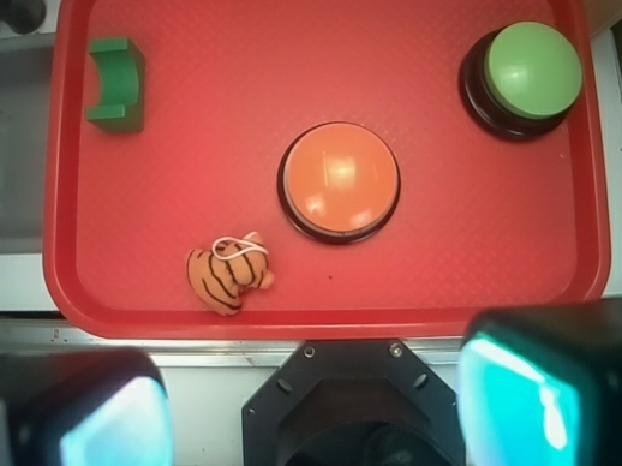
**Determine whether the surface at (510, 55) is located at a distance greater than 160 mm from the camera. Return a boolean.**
true

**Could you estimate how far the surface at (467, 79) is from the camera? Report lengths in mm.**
288

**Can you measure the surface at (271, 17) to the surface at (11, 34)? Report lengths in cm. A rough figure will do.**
22

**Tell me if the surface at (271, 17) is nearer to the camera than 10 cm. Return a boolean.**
false

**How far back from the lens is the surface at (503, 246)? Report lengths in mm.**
296

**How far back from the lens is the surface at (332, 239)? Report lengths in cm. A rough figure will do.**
28

